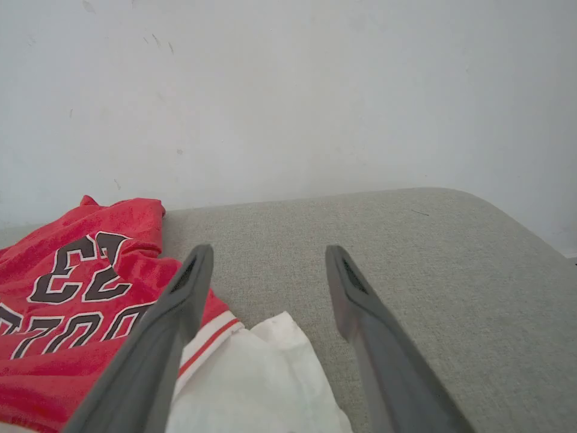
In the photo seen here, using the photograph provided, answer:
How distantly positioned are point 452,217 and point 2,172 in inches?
28.18

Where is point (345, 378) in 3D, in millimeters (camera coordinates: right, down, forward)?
(35, 101, 186)

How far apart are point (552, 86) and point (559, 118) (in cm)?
6.6

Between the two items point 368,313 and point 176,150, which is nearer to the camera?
point 368,313

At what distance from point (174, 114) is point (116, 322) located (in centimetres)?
34.6

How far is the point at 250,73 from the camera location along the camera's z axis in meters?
0.44

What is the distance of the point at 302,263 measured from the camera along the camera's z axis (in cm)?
28.3

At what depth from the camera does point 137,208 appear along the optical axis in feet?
1.05

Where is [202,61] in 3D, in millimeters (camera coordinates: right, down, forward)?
(-126, -226, 420)

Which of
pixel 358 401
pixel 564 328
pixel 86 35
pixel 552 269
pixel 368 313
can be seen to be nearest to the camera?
pixel 368 313

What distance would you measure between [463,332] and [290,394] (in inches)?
5.43

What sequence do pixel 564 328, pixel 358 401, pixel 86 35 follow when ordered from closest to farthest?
pixel 358 401 < pixel 564 328 < pixel 86 35

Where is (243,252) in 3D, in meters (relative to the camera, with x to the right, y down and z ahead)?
(-0.046, 0.037, 0.299)

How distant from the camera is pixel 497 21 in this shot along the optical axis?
432mm

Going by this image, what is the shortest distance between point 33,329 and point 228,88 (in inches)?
14.98

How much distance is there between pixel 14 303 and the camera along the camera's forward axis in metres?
0.23

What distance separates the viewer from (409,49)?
44.2 cm

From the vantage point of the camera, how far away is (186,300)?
3.12 inches

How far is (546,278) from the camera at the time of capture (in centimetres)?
27.7

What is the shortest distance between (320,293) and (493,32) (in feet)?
1.55

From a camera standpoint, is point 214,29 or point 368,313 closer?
point 368,313

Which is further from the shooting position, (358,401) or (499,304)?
(499,304)

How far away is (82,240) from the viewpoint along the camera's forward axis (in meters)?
0.28
